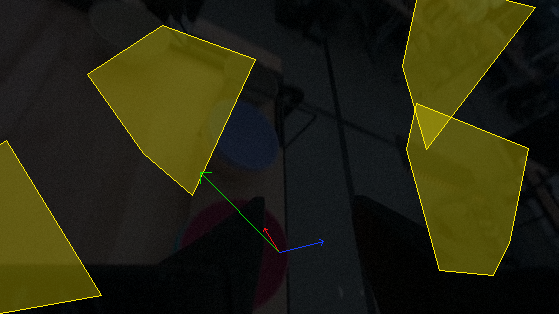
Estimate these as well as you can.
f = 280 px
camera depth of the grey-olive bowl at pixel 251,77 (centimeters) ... 75
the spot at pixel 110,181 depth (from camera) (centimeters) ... 49
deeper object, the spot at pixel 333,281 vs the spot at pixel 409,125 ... spot at pixel 409,125
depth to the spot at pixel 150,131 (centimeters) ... 58
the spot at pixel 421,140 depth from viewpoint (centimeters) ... 318
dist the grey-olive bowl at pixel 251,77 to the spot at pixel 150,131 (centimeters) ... 30
